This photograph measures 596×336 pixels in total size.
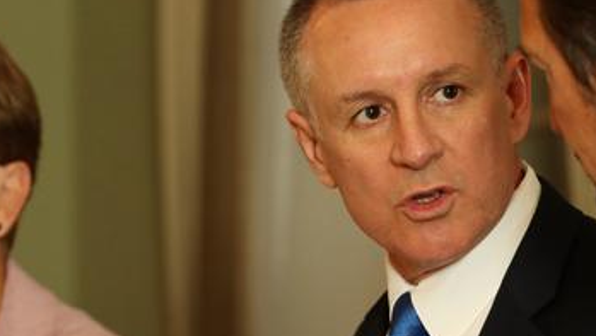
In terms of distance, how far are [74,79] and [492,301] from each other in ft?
15.7

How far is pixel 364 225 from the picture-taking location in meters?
4.49

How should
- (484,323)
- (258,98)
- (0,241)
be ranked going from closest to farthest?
1. (484,323)
2. (0,241)
3. (258,98)

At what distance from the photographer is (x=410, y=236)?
4.37 metres

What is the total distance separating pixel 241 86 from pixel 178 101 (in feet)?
0.98

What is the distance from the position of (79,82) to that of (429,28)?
15.6 ft

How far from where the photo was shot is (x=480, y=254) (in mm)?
4438

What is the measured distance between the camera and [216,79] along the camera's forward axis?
8.20 meters

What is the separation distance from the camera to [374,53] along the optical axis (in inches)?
173

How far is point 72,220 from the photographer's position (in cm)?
908

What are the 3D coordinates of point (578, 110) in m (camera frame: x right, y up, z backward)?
(0.31, 0.06, -3.49)

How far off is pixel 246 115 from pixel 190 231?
388 mm

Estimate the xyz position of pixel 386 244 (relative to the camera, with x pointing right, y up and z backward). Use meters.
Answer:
(0.13, -0.11, -4.48)

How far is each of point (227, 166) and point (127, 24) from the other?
3.41 ft

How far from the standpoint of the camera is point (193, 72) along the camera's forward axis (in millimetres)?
8305

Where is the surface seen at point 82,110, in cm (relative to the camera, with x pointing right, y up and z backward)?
(-62, 17, -908)

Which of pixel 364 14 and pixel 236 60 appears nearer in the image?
pixel 364 14

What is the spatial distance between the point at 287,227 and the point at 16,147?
6.66 ft

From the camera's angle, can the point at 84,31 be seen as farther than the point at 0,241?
Yes

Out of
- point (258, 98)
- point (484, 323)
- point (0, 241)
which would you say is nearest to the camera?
point (484, 323)

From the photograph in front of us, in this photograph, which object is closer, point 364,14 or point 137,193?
point 364,14

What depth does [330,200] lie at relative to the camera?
7.78 m

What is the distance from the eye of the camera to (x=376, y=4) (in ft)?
14.7
